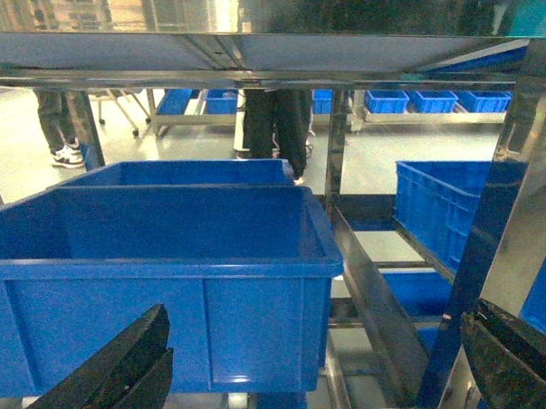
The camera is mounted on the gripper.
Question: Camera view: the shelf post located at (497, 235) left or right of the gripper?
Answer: Right.

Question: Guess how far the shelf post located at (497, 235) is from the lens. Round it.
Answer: Approx. 10 inches.

